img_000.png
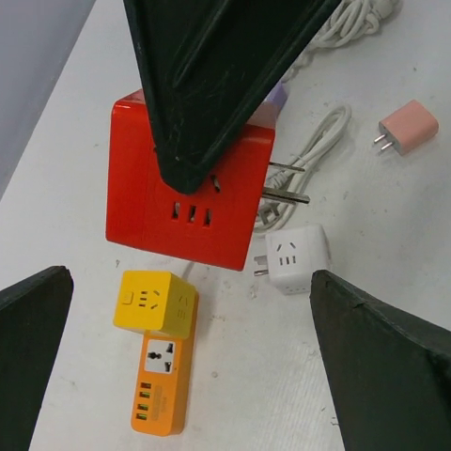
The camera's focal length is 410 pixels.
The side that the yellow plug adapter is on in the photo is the left.
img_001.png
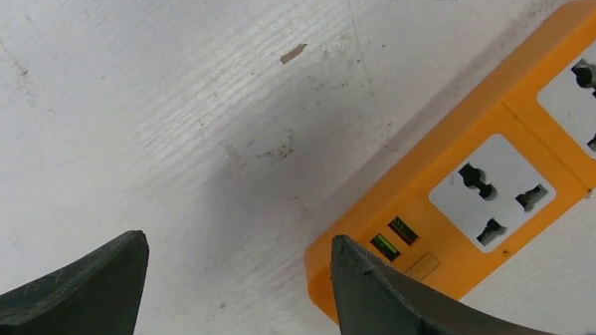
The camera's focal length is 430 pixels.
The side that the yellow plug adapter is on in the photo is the right.
